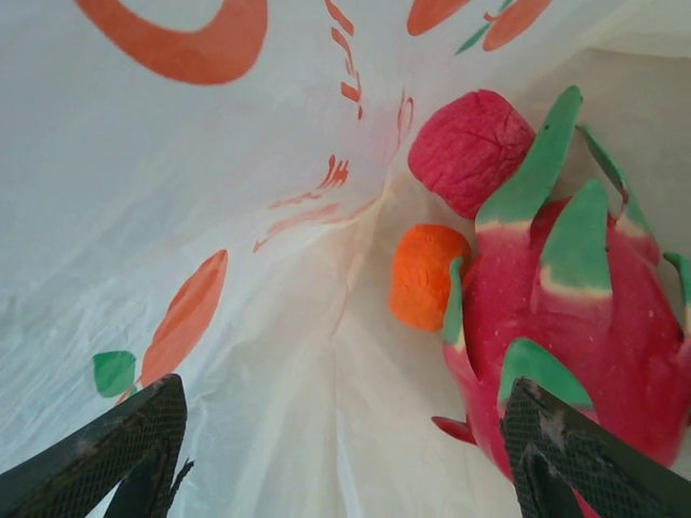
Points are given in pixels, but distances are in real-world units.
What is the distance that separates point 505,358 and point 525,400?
0.230 feet

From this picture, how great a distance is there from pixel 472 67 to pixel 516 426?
219mm

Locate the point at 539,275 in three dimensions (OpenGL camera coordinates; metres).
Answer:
(0.071, -0.007, -0.153)

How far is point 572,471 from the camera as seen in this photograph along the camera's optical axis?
0.07 m

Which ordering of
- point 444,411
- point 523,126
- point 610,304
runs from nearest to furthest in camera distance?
point 610,304 < point 523,126 < point 444,411

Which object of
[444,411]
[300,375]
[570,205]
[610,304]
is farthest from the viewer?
[300,375]

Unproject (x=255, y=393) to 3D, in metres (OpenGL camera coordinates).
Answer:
(-0.075, -0.118, -0.364)

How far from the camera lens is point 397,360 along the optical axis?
0.947ft

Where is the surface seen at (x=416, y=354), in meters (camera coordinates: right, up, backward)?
(0.048, -0.065, -0.281)

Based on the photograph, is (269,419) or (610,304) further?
(269,419)

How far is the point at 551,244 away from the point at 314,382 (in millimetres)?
222

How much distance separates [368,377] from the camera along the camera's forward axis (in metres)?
0.30

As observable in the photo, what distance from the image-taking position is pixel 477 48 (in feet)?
0.76

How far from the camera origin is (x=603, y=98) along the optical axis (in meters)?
0.24

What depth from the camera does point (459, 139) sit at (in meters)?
0.23

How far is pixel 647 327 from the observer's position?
5.75 inches

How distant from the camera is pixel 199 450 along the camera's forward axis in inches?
14.10

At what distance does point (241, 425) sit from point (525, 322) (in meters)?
0.29

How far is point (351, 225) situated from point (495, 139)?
14.3 centimetres

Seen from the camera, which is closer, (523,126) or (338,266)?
(523,126)

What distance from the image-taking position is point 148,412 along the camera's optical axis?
78 millimetres

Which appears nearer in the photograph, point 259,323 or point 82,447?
point 82,447

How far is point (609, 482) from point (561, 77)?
0.27m
